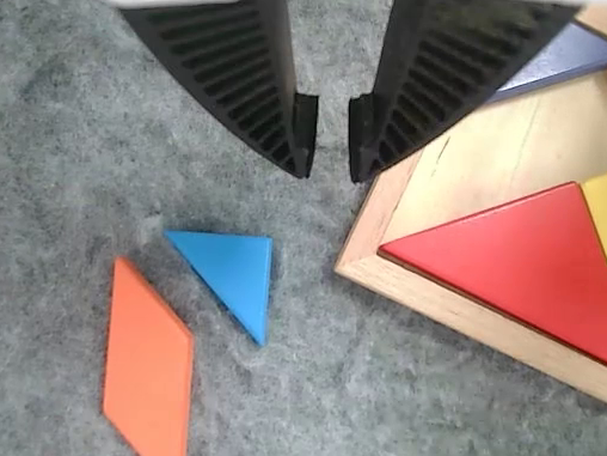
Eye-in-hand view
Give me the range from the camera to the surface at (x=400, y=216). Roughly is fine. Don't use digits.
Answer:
Eighteen centimetres.
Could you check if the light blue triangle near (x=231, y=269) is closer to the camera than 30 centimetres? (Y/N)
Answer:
Y.
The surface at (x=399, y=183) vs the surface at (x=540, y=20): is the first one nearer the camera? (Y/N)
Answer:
N.
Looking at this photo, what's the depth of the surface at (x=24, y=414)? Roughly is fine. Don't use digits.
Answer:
Seventeen centimetres.
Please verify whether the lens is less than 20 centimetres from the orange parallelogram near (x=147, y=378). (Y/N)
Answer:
Y.
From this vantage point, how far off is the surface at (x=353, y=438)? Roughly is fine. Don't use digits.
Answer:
Seventeen centimetres.
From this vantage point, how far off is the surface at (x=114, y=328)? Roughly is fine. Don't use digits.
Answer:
Seventeen centimetres.
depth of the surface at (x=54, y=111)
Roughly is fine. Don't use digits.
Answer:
Eighteen centimetres.
